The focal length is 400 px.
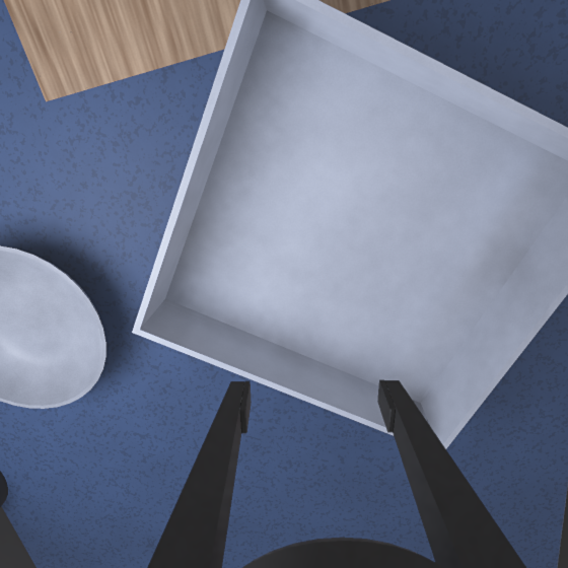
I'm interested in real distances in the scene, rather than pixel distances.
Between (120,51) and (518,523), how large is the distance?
0.51 meters

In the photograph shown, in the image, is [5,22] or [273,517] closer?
[5,22]

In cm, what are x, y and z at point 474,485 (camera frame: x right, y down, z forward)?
(17.2, 18.2, 35.7)

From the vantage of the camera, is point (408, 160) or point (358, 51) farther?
point (408, 160)

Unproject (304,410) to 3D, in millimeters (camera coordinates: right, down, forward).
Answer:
(18, 107, 336)

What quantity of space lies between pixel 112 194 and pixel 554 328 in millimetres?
338

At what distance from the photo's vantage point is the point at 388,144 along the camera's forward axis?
0.25 meters

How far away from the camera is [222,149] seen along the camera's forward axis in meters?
0.26

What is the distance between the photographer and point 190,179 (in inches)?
8.58

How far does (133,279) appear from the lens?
0.985ft

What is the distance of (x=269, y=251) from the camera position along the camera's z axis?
0.28m

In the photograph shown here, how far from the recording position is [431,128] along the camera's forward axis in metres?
0.25

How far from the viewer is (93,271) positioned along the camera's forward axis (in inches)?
11.79

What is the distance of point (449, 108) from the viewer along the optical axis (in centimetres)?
24.3

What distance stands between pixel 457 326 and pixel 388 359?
0.188 feet

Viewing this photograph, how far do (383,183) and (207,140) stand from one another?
0.12m

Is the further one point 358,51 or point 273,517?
point 273,517
